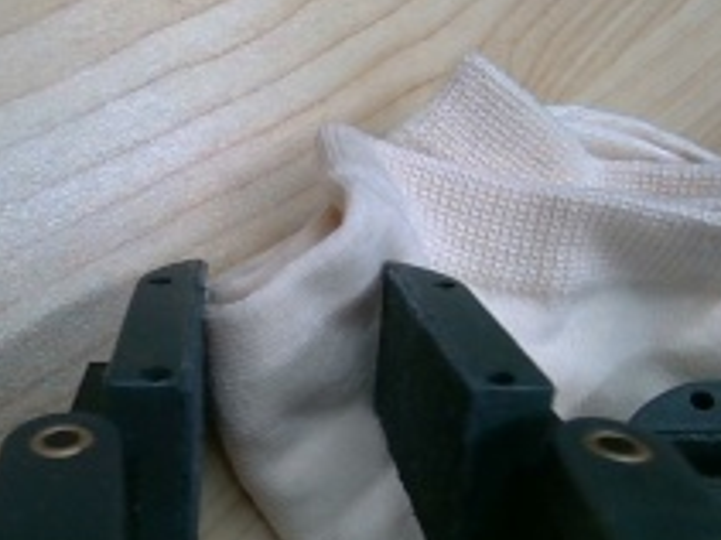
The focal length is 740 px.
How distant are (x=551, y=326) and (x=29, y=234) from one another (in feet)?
0.26

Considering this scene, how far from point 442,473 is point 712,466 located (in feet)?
0.14

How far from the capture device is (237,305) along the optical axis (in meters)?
0.09

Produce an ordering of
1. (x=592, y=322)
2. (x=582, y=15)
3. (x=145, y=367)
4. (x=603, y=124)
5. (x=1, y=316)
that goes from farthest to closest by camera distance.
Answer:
(x=582, y=15) → (x=603, y=124) → (x=592, y=322) → (x=1, y=316) → (x=145, y=367)

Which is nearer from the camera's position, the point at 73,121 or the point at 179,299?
the point at 179,299

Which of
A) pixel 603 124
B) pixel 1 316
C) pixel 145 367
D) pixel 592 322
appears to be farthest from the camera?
pixel 603 124

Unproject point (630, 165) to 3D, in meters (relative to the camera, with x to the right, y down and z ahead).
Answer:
(0.043, -0.017, 0.132)

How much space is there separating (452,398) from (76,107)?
0.260 ft

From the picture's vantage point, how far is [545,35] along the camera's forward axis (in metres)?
0.18

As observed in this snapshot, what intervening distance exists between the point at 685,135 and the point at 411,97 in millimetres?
76

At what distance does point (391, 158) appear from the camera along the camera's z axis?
112 mm

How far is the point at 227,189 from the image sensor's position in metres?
0.12

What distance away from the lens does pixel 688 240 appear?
0.11 meters

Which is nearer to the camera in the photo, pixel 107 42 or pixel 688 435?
pixel 688 435

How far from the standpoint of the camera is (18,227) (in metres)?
0.10

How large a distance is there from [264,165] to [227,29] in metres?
0.03

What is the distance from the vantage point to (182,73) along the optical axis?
12.9 centimetres

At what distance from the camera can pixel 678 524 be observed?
0.202 ft

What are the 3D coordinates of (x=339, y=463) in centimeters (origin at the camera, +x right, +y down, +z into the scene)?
(-0.3, 2.5, 9.5)

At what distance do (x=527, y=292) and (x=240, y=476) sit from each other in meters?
0.05

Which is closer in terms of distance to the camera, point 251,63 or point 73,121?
point 73,121

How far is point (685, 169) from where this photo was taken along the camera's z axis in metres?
0.13

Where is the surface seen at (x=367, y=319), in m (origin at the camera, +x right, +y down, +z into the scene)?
(0.000, 0.007, 0.101)
